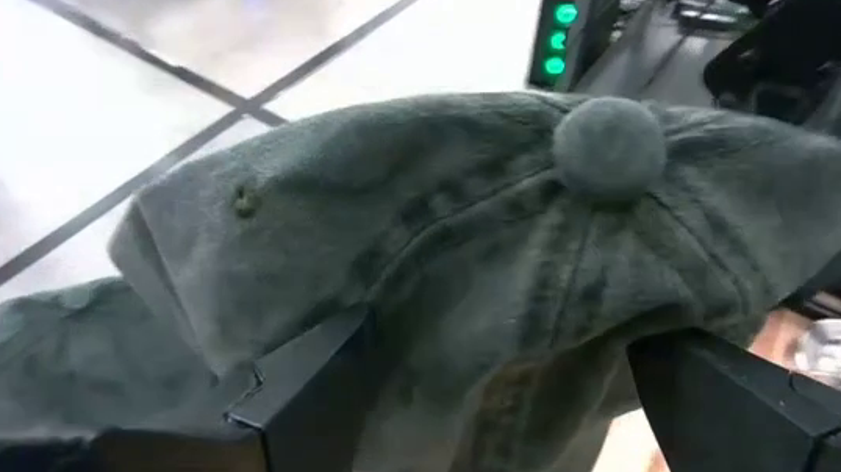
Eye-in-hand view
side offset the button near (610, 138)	right 1.7 centimetres
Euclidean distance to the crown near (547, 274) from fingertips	2.5 centimetres
